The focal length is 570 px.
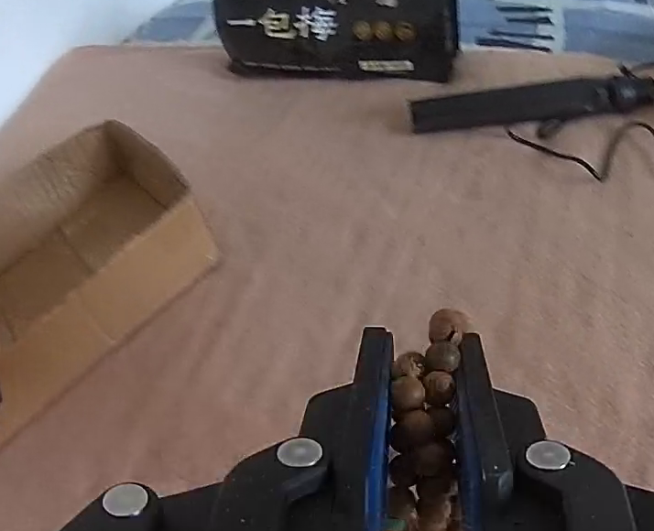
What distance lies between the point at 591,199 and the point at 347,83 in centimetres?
25.8

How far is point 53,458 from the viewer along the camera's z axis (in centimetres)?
31.3

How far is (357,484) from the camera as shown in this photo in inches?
2.94

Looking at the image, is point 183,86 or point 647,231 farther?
point 183,86

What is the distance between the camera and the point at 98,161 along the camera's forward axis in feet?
1.501

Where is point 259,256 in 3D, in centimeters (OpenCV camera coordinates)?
(-4.7, -0.5, 38.9)

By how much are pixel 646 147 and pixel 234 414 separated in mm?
352

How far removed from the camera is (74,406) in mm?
337

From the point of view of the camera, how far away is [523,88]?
1.357 ft

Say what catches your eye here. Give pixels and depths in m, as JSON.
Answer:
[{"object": "bed", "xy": [591, 258], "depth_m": 0.327}]

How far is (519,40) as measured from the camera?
0.533 metres

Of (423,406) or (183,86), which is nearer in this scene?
(423,406)

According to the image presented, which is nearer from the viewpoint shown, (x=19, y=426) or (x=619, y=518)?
(x=619, y=518)

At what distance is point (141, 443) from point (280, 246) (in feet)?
0.540

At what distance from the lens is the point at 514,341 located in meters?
0.304

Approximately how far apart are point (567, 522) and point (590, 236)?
31.5 centimetres

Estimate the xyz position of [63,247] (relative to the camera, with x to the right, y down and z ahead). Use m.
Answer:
(-0.220, -0.009, 0.433)

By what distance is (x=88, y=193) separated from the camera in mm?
464
